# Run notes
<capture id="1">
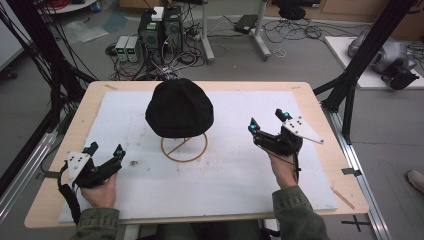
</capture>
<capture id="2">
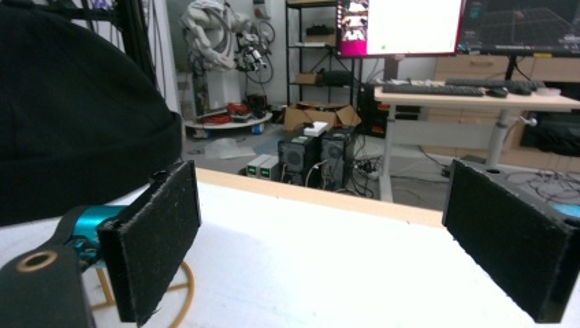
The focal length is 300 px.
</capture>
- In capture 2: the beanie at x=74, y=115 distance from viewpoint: 0.184 m
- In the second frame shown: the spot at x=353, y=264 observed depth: 0.339 m
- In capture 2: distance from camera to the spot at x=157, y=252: 0.073 m
